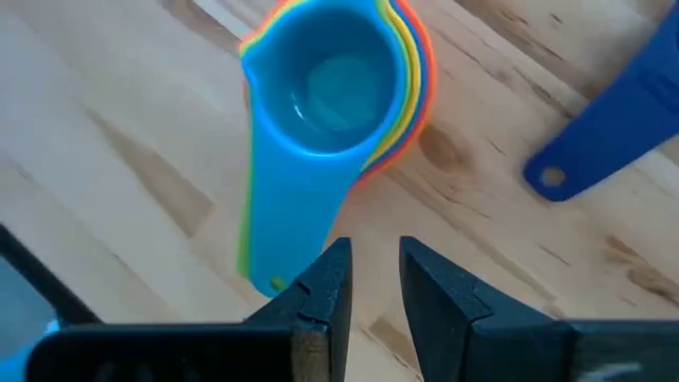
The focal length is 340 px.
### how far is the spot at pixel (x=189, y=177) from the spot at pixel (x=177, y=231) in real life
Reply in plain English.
Straight-line distance, the spot at pixel (x=177, y=231) to the spot at pixel (x=189, y=177): 39 mm.

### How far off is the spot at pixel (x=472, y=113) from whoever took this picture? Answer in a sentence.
Looking through the camera, the spot at pixel (x=472, y=113) is about 188 mm away.

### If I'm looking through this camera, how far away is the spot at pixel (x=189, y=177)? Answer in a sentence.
The range from the camera to the spot at pixel (x=189, y=177) is 229 mm.

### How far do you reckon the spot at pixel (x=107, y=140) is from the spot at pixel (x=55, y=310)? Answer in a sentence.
The 3D distance between the spot at pixel (x=107, y=140) and the spot at pixel (x=55, y=310) comes to 144 mm.

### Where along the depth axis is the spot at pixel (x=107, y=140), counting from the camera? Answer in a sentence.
From where the picture was taken, the spot at pixel (x=107, y=140) is about 240 mm away.

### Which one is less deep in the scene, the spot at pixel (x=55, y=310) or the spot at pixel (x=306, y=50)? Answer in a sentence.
In the comparison between the spot at pixel (x=55, y=310) and the spot at pixel (x=306, y=50), the closer to the camera is the spot at pixel (x=306, y=50).

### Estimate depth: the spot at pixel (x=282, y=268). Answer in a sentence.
Looking through the camera, the spot at pixel (x=282, y=268) is about 161 mm away.

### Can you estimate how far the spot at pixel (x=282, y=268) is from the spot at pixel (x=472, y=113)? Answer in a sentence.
Between the spot at pixel (x=472, y=113) and the spot at pixel (x=282, y=268), the distance is 130 mm.

